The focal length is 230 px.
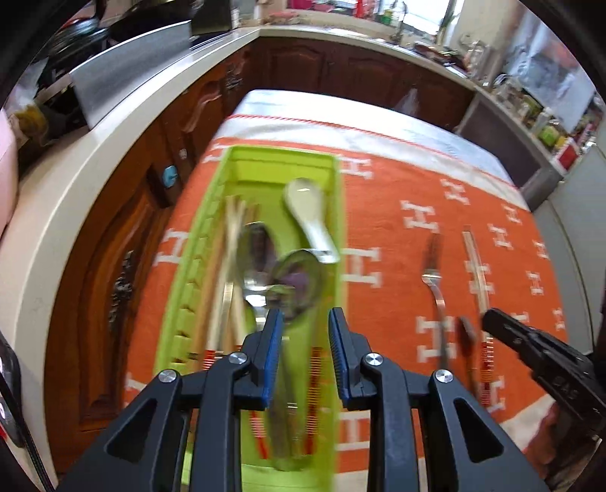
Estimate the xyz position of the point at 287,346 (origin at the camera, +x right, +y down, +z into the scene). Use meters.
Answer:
(-0.011, 0.070, 0.173)

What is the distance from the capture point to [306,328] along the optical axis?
18.2 cm

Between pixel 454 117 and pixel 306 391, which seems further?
pixel 454 117

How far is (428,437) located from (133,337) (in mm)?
218

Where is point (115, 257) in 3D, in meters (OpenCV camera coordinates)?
(-0.231, 0.000, 0.223)

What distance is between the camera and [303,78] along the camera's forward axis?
0.818m

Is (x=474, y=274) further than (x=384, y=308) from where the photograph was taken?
Yes

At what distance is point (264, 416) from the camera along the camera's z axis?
0.465ft

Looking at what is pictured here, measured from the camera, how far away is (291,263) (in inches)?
6.83

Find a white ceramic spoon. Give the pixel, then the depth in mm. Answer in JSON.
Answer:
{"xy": [308, 212], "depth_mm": 221}

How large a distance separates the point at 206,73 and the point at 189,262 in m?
0.460

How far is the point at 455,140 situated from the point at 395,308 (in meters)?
0.477

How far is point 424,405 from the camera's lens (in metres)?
0.063

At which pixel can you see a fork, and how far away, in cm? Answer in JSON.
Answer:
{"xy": [433, 273], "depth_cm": 22.2}

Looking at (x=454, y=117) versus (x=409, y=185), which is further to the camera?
(x=454, y=117)

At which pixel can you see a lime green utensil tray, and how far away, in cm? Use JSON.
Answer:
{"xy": [182, 303], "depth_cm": 14.7}

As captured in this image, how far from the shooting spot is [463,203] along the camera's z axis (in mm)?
289

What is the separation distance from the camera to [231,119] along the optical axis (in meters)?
0.319

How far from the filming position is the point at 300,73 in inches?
31.44

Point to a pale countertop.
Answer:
[57, 212]

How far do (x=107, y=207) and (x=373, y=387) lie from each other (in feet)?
0.960
